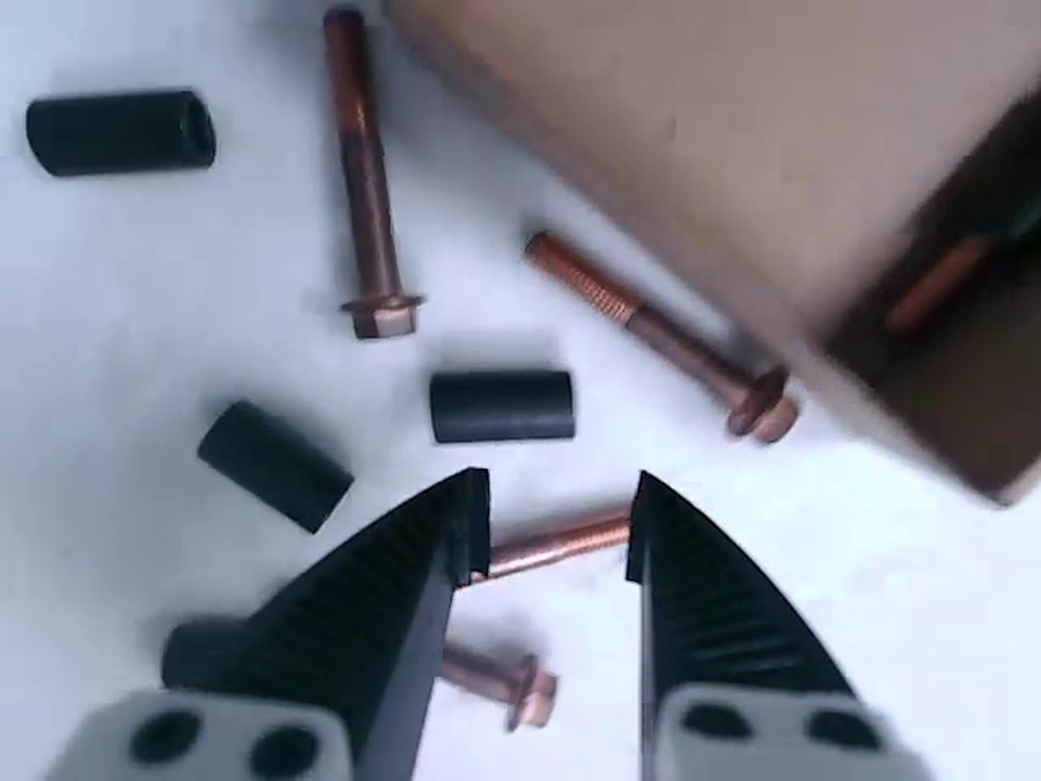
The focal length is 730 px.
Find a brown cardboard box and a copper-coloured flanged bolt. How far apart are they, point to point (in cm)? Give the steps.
Brown cardboard box: at (771, 142), depth ~ 17.0 cm
Copper-coloured flanged bolt: at (522, 687), depth ~ 18.4 cm
Gap across the image ~ 14.4 cm
Depth gap = 18.4 - 17.0 = 1.4 cm
Total distance = sqrt(gap across the image**2 + depth gap**2) = sqrt(14.4**2 + 1.4**2) = 14.5 cm
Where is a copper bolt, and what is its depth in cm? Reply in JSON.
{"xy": [765, 414], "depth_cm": 16.5}
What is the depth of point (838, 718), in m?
0.077
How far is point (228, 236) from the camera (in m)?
0.172
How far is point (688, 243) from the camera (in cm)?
13.4
